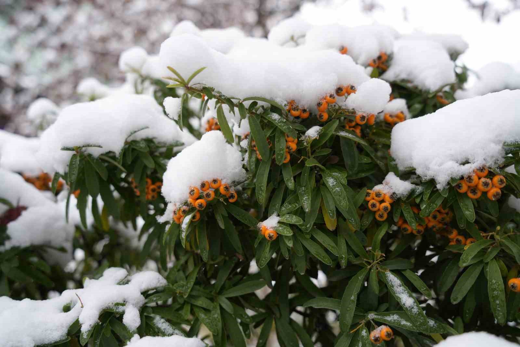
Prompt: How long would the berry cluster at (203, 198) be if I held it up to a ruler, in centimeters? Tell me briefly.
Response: Estimated 3.9 cm.

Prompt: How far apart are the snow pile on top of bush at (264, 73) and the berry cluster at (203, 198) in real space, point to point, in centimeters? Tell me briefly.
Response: Best guess: 8.8 cm.

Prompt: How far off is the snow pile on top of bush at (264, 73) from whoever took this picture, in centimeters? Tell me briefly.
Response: About 28.4 cm.

